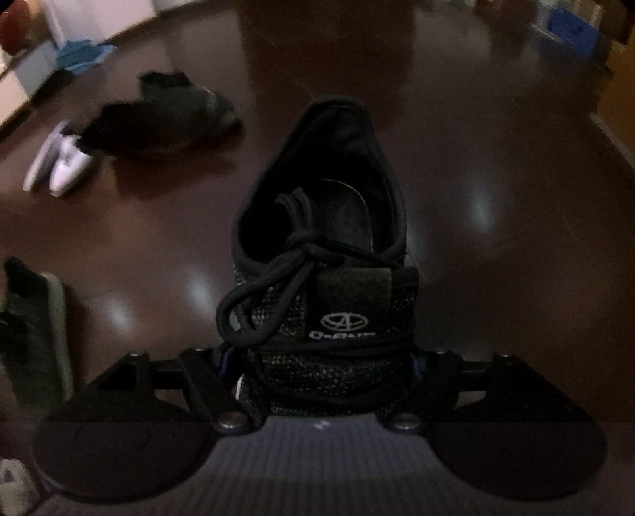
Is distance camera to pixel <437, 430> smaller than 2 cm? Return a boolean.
False
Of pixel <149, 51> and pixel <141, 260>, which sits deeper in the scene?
Pixel <149, 51>
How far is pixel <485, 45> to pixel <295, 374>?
130.6 cm
